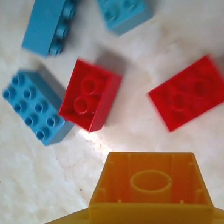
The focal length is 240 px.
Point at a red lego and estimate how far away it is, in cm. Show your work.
Location: (90, 94)
Edges: (78, 126), (100, 66)
Span in pixels = √((100 - 78)² + (126 - 66)²) = 64 px
Physical span ≈ 4.9 cm
Depth = focal length · physical span / span in pixels = 240 · 4.9 / 64 = 18.4 cm
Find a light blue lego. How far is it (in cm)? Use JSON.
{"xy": [37, 107], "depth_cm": 19.9}
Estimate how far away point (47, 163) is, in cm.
23.0
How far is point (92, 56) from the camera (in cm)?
20.1
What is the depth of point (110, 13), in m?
0.170
